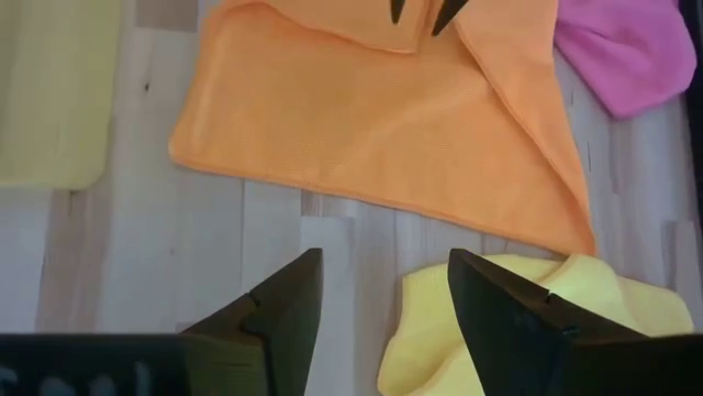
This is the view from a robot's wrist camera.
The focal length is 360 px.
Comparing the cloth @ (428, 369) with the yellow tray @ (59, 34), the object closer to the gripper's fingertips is the cloth.
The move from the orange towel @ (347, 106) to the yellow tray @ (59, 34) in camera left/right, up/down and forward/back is 21.5 centimetres left, 4.4 centimetres up and 3.9 centimetres back.
